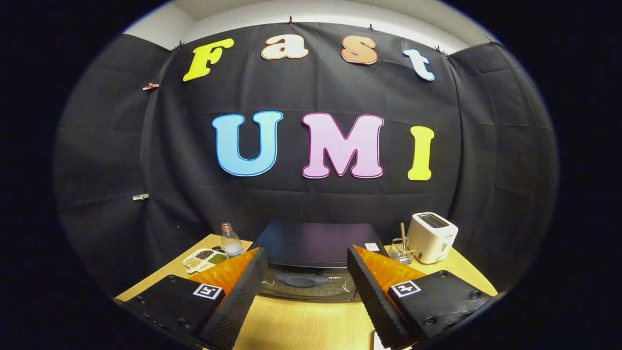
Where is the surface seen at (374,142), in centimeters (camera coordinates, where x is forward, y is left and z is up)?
(75.7, -29.1, 16.9)

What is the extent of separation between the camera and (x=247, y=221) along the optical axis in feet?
2.586

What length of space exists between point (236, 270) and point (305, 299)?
0.380 m

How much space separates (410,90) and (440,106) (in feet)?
0.764

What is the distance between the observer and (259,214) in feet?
2.574

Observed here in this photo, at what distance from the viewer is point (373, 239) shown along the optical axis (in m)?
0.426

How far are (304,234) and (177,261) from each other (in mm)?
567

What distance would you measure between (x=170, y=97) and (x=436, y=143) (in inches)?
61.47

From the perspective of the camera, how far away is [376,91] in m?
0.738

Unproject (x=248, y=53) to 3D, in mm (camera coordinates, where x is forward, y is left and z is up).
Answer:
(689, 343, 774)

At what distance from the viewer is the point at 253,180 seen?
767 millimetres

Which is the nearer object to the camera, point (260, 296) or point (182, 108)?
point (260, 296)

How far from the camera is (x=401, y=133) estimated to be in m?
0.759

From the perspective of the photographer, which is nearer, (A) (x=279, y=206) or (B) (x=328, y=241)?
(B) (x=328, y=241)

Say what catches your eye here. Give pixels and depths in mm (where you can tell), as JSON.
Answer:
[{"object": "wooden table", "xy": [304, 326]}, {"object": "toaster oven", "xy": [312, 259], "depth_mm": 338}, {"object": "dark cloth wall", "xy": [122, 153]}]

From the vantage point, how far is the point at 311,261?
0.332 m

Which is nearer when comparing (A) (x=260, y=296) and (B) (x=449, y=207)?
(A) (x=260, y=296)

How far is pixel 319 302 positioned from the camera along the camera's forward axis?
33.9 centimetres
